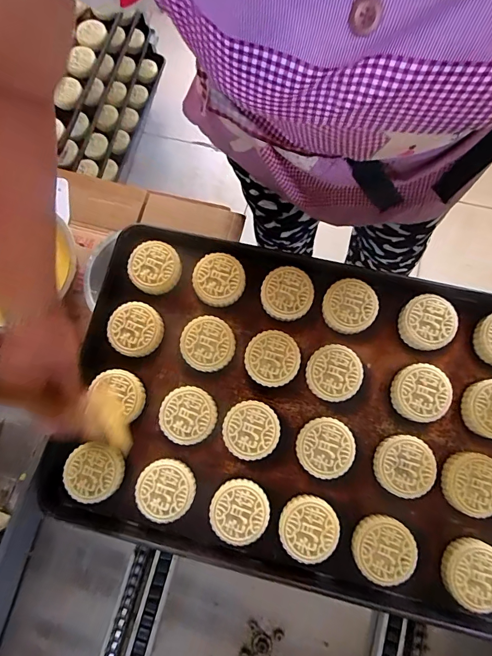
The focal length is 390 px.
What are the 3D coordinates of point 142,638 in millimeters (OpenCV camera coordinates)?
(-125, 375, 469)

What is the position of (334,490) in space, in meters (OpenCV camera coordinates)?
(0.110, 0.203, 0.490)

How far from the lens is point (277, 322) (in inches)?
21.21

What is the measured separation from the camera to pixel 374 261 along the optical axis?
92.6 cm

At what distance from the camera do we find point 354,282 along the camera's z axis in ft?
1.714

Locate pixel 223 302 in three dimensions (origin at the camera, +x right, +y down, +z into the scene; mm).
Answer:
(-30, -34, 530)

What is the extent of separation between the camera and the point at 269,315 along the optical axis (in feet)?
1.769

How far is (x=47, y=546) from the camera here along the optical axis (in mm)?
512

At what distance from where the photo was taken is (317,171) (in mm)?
469

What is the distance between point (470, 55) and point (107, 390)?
0.471 m

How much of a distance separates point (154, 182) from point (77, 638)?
128.6 cm

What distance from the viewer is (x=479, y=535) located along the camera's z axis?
46.8 centimetres

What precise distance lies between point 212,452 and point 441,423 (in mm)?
296

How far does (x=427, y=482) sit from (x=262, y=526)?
202 millimetres

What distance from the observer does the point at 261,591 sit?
49.6 cm

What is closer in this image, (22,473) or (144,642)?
(144,642)

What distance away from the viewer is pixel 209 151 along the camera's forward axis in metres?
1.371

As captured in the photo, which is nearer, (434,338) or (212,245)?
(434,338)

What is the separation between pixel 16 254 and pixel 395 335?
453 mm

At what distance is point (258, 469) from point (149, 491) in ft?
0.452
